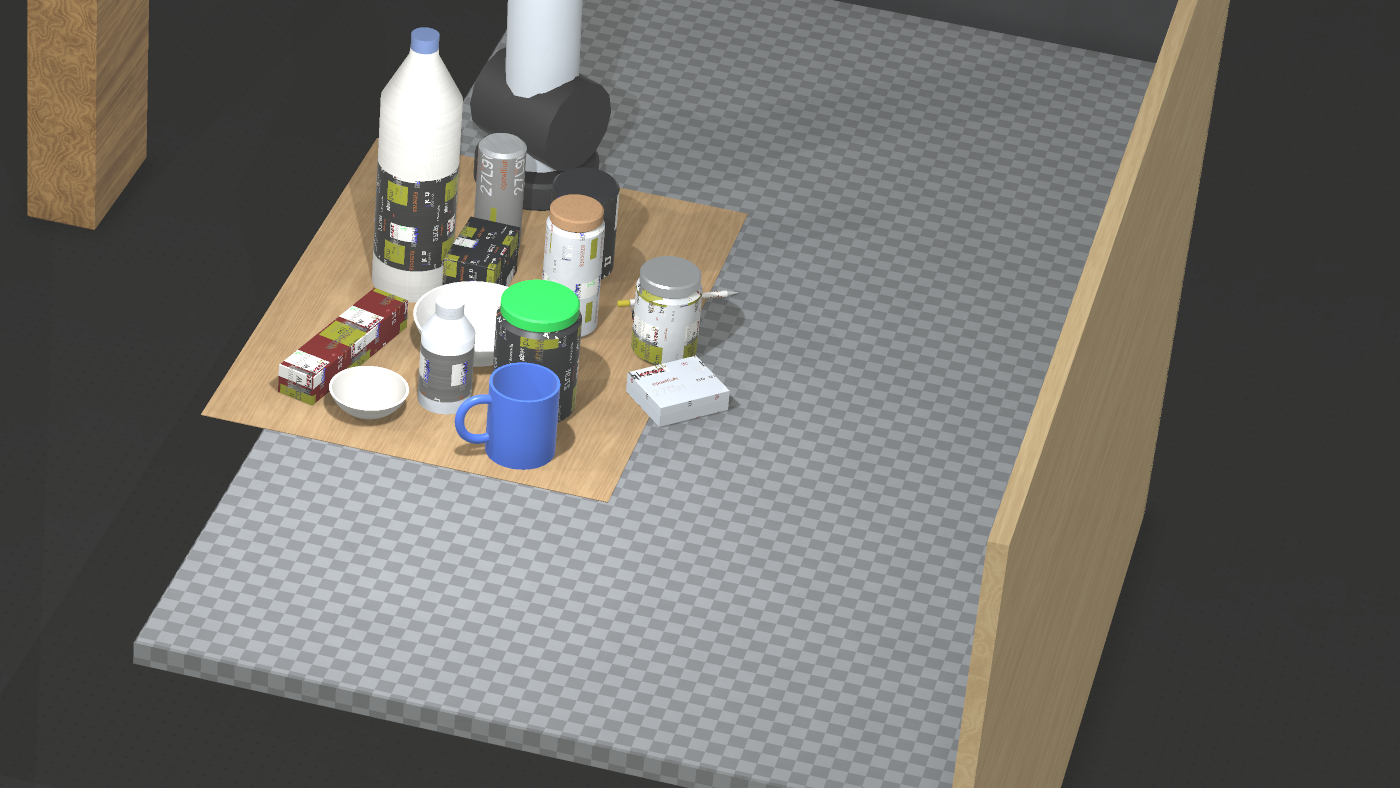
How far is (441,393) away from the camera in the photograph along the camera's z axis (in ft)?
15.821

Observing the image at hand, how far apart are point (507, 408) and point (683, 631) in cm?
33.2

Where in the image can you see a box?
(342, 345)

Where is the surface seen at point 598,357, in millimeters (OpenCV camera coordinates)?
(-109, -39, 4951)

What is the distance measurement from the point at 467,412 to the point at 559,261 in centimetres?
20.2

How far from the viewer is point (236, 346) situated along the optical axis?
611.2cm

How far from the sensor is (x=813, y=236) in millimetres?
5193

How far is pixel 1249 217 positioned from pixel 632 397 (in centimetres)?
193.3

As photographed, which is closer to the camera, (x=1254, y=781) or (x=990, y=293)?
(x=990, y=293)

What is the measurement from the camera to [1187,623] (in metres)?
5.768

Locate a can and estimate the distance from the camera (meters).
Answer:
(500, 179), 5.040 meters

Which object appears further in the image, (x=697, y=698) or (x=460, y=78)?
(x=460, y=78)

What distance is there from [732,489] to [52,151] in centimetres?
180.6

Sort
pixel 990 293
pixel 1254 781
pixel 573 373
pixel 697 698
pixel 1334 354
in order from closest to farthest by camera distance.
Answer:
1. pixel 697 698
2. pixel 573 373
3. pixel 990 293
4. pixel 1254 781
5. pixel 1334 354

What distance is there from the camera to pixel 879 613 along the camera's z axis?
15.120ft

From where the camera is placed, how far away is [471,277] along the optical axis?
4.985 m

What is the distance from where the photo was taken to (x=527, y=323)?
15.608 ft

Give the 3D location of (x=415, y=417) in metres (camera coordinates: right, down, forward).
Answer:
(-0.299, 0.025, 4.828)

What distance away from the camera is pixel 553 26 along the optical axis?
5083 mm
